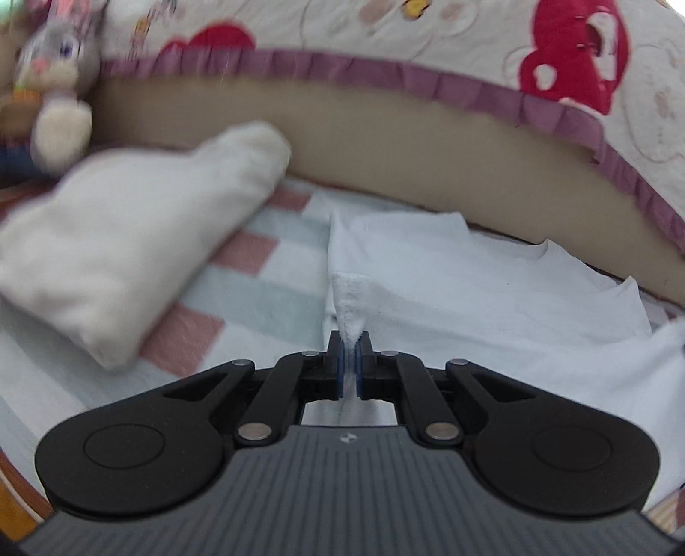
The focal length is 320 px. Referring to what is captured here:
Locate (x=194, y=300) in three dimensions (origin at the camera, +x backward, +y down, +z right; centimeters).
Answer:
(-27.6, 3.1, -14.6)

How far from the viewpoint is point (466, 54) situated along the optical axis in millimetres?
329

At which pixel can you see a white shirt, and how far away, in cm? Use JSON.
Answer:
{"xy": [492, 291], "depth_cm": 33.1}

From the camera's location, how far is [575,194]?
401 millimetres

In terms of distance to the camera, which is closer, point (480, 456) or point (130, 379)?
point (480, 456)

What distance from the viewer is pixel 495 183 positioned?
0.433 meters

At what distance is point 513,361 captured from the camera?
10.15 inches

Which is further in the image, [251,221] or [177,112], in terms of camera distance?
[177,112]

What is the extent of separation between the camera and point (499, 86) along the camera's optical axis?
0.340 meters

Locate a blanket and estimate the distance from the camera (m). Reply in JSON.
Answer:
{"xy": [257, 295], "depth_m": 0.297}

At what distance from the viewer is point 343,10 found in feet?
1.067

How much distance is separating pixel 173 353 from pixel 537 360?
32.9cm

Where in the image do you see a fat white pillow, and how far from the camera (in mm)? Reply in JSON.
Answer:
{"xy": [128, 239], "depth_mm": 221}

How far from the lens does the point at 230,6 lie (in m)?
0.339

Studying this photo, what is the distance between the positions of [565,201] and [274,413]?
518 mm

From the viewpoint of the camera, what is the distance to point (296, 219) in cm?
40.7

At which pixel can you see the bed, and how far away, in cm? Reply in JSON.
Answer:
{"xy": [406, 158], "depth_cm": 44.7}

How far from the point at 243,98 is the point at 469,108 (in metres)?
0.342

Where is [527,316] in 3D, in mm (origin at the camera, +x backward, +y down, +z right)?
(-307, 53, 195)

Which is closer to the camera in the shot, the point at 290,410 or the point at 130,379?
the point at 290,410

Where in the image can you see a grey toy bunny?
(59, 81)

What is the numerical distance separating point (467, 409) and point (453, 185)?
0.429 metres
